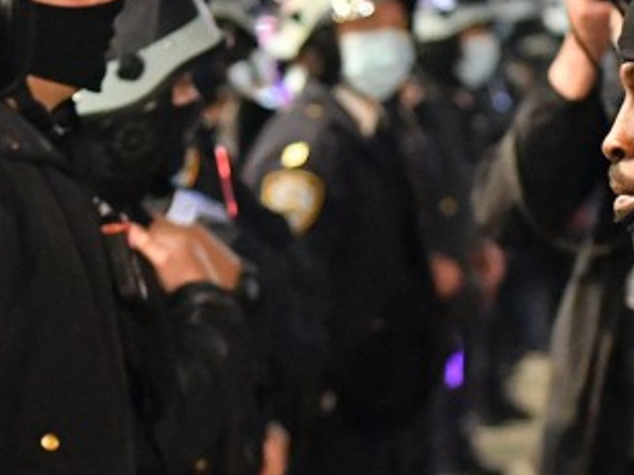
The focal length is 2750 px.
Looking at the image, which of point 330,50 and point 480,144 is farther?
point 480,144

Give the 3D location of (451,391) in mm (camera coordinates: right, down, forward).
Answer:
(631, 723, 12873)

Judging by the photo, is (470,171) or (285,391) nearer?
(285,391)

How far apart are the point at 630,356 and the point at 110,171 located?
1251 millimetres

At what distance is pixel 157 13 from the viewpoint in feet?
21.3

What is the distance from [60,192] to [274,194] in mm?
4581

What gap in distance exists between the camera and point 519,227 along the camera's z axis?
6.69 m

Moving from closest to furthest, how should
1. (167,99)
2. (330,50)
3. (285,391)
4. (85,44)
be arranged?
(85,44) → (167,99) → (285,391) → (330,50)

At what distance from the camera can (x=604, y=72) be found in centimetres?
611

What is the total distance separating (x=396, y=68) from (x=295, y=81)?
1.47 feet

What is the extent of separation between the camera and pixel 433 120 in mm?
13376

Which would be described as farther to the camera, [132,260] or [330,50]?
[330,50]

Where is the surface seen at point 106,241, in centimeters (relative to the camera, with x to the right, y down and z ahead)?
(-42, 1, 544)

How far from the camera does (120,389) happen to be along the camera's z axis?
5.08m

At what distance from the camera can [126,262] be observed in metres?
5.56

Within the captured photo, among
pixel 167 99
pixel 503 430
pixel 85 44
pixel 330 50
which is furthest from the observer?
pixel 503 430

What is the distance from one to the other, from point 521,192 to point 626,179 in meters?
2.52

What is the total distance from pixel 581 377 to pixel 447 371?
480 centimetres

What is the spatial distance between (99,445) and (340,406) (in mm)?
4522

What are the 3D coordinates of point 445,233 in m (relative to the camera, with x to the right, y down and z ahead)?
(0.52, -0.02, 11.10)

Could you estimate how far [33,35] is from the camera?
5351mm

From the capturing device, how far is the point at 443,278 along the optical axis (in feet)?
34.3

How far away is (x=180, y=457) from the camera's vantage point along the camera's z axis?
19.2ft
